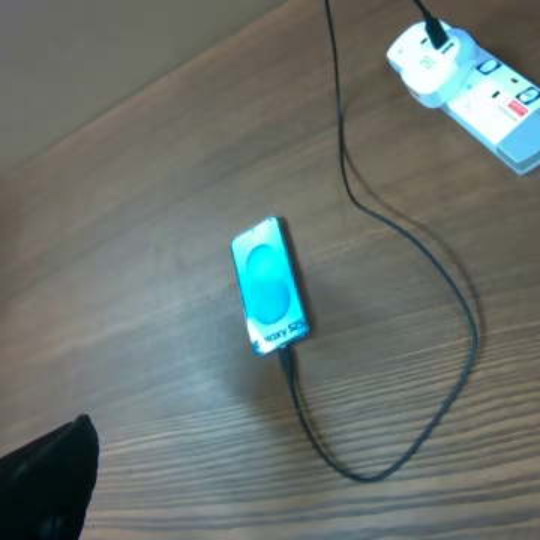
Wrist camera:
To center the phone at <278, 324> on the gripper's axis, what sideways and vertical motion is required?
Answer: It's 5.8 centimetres left and 19.1 centimetres down.
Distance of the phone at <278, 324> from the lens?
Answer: I'd say 50.5 centimetres.
